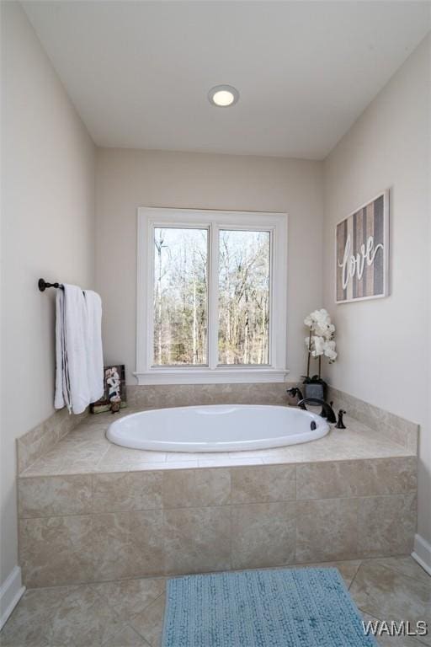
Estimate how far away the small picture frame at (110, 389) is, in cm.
253.7
